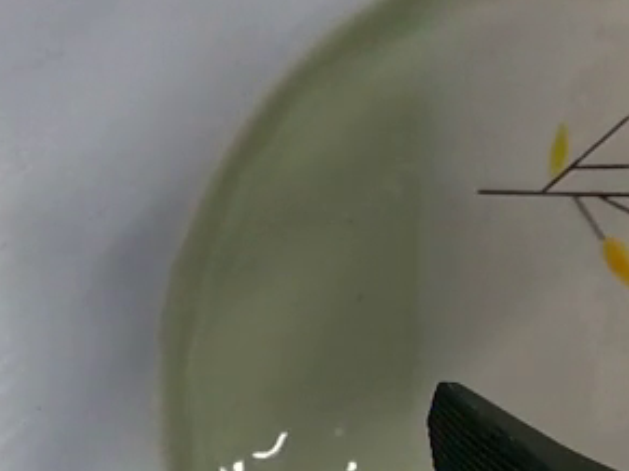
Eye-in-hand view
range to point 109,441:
20 cm.
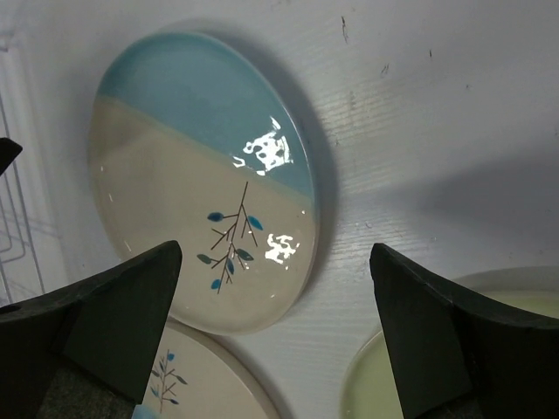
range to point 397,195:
17 cm.
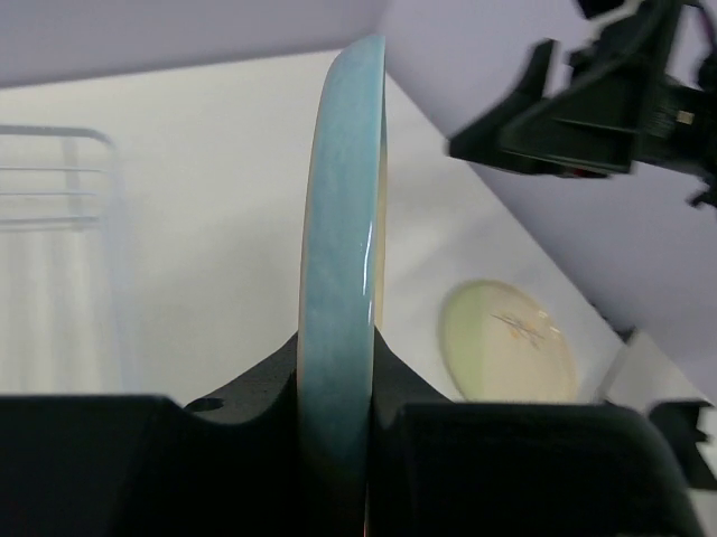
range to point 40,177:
43 cm.
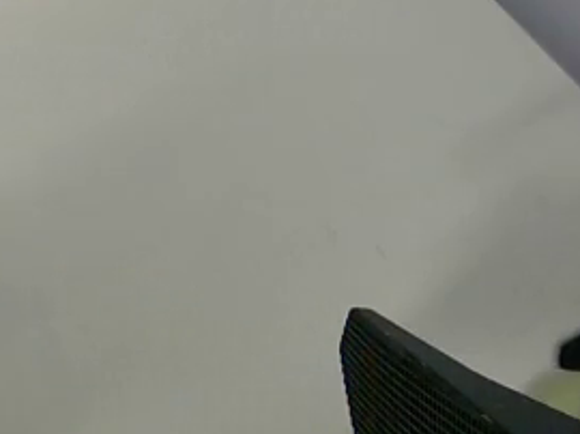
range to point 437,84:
70 cm.
